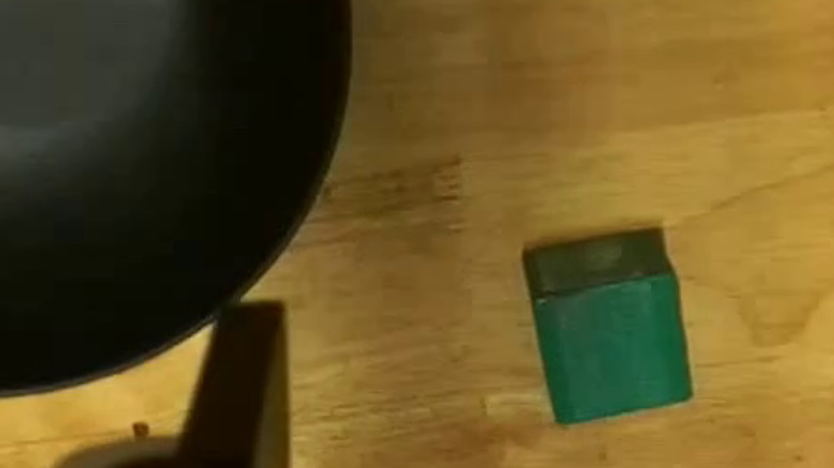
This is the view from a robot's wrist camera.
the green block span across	4 centimetres
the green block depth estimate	36 centimetres
